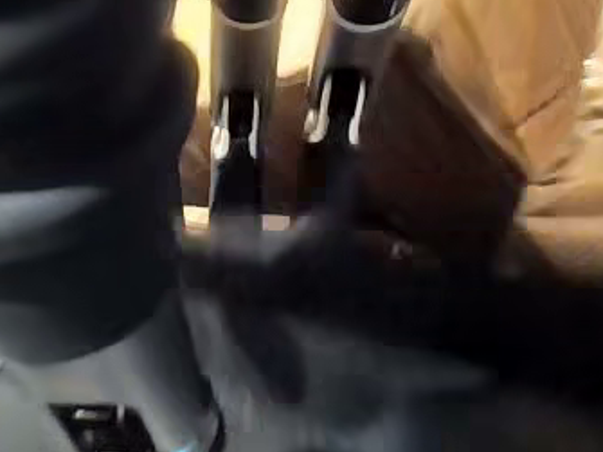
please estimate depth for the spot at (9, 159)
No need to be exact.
6 cm

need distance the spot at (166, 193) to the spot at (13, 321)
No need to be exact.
3 cm

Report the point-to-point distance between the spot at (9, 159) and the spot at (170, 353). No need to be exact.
5 cm

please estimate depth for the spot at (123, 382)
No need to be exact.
9 cm

